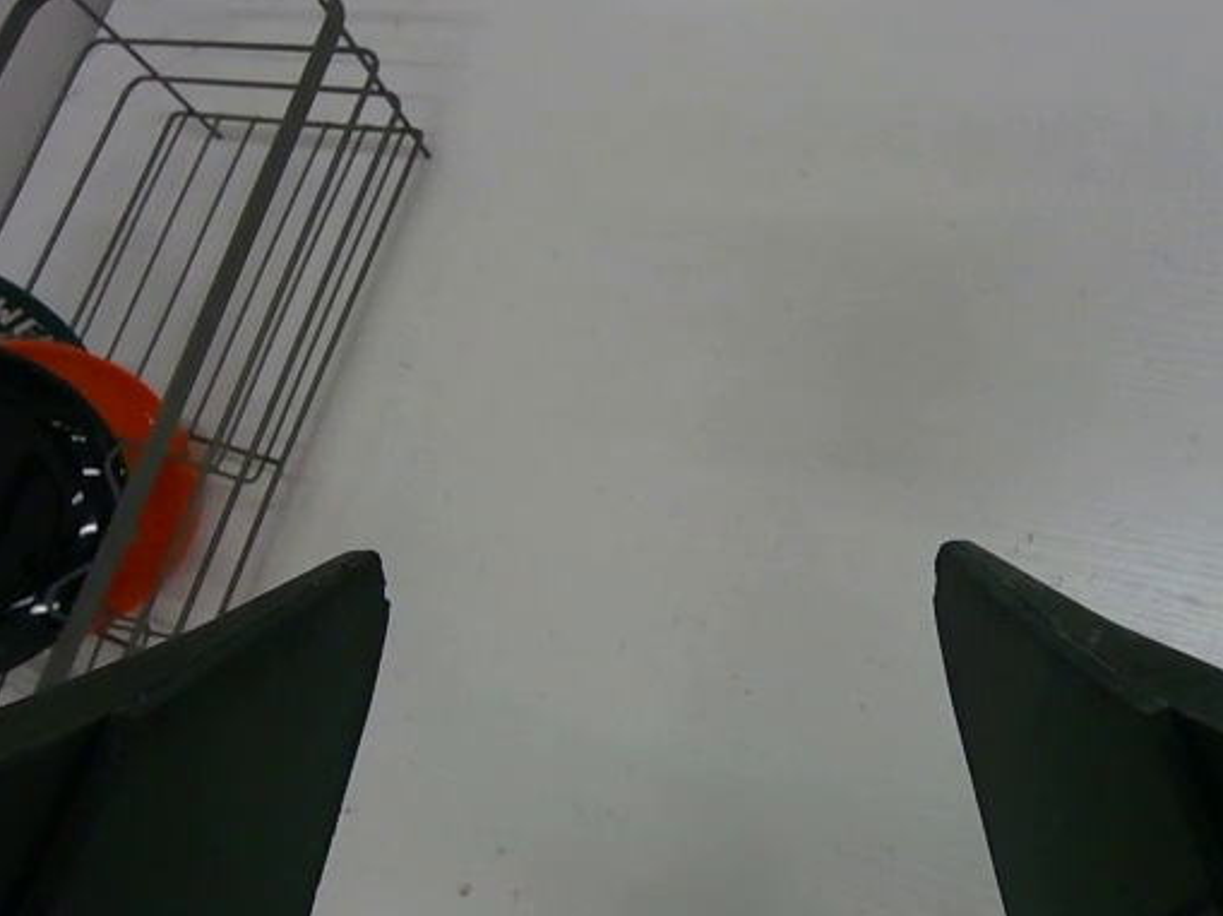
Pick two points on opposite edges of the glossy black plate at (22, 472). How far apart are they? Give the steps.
True size ≈ 13.0 cm
Edges: (21, 359), (21, 659)
Apparent size = 659 - 359 = 300 px
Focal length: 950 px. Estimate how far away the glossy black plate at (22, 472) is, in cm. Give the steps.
Depth = focal length · true size / apparent size = 950 · 13.0 / 300 = 41.2 cm
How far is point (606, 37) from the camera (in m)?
0.506
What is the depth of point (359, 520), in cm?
46.7
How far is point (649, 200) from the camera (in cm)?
46.3
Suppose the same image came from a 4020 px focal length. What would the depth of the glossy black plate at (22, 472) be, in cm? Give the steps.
Depth = focal length · true size / apparent size = 4020 · 13.0 / 300 = 174.2 cm
